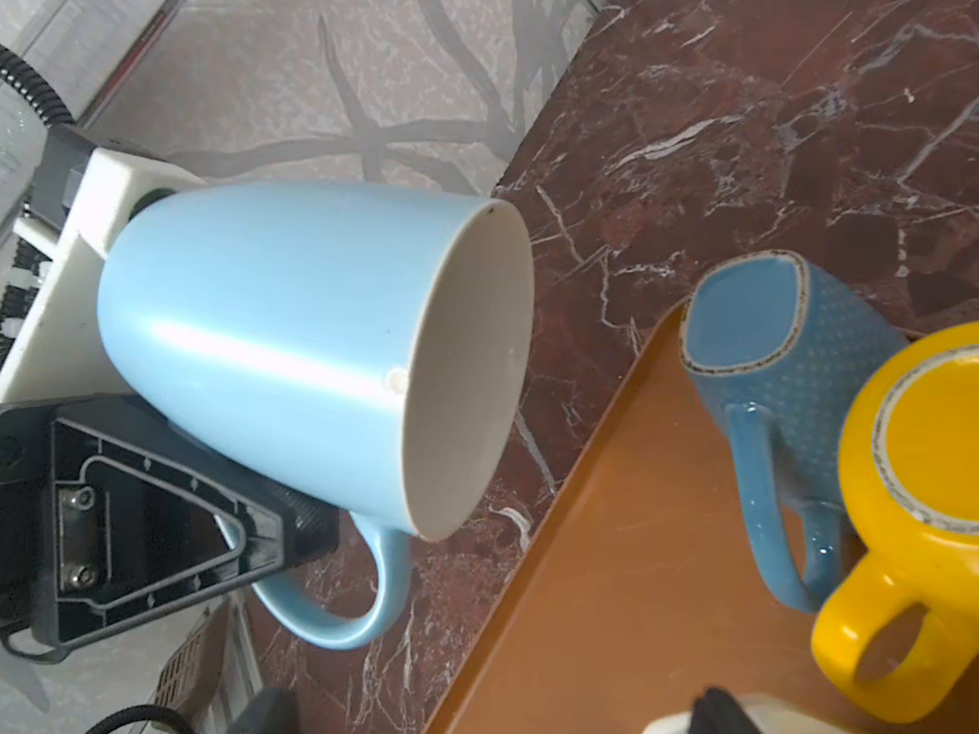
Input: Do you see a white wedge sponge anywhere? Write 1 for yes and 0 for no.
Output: 0
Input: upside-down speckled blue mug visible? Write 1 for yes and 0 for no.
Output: 1
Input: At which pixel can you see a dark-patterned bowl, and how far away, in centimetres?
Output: not in the image
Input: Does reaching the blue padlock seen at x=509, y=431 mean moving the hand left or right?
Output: not visible
